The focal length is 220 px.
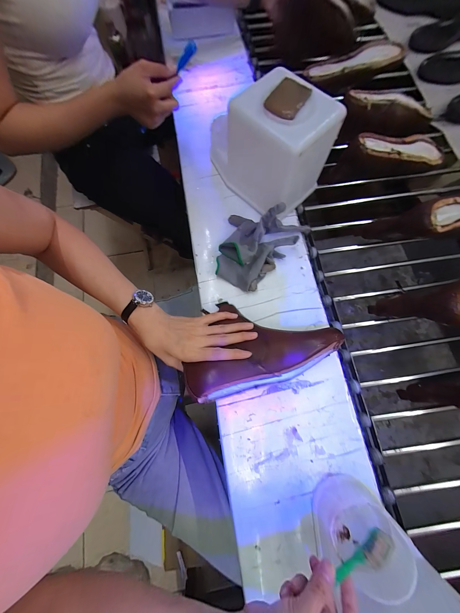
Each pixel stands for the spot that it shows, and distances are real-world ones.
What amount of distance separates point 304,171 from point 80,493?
510 mm

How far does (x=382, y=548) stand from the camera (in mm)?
240

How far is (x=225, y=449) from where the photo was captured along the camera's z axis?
1.183ft

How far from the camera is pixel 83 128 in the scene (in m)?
0.437

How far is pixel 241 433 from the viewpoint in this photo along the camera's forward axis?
36.6cm

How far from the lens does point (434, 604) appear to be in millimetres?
240

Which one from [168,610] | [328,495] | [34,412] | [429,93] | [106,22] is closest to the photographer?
[34,412]

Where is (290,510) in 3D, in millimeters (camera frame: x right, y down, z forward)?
(93, 315, 335)

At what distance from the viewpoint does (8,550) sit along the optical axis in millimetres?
139

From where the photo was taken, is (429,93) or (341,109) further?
(429,93)

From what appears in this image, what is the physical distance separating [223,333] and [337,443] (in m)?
0.267

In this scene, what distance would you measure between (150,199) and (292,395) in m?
0.669

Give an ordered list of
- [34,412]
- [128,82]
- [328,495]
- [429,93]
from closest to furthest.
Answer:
[34,412] → [328,495] → [128,82] → [429,93]

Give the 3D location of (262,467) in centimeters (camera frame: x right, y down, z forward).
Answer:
(5.2, 26.1, 35.1)

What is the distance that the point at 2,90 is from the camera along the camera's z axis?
349mm

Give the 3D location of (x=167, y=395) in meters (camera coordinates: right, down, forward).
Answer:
(-0.110, 0.157, 0.381)

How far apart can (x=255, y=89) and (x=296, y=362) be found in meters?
0.431

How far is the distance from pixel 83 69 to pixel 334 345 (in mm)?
727

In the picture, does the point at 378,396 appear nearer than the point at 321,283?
No

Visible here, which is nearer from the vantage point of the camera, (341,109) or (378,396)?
(341,109)

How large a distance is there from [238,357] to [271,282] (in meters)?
0.188

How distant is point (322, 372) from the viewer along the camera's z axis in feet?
1.281

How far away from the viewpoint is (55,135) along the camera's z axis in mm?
432
